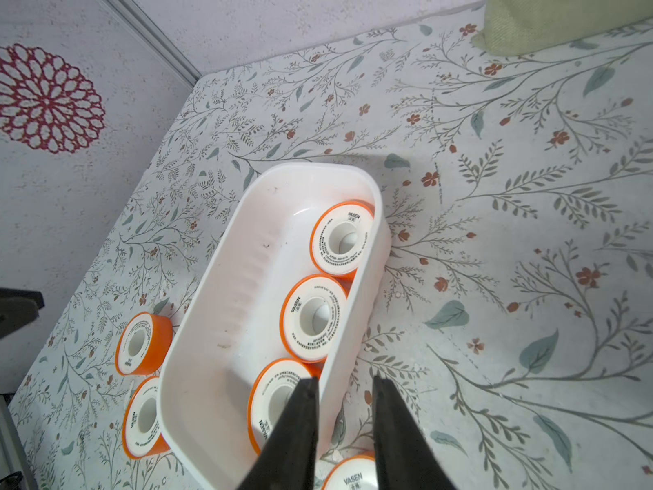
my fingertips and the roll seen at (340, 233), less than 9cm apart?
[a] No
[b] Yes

[a] No

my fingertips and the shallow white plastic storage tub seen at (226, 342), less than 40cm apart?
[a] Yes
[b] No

[a] Yes

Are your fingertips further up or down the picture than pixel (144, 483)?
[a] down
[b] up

[b] up

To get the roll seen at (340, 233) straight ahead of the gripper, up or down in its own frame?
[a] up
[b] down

[b] down

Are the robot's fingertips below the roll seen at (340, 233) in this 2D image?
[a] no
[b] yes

[b] yes

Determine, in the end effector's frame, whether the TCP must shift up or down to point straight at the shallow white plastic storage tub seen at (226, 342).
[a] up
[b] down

[b] down

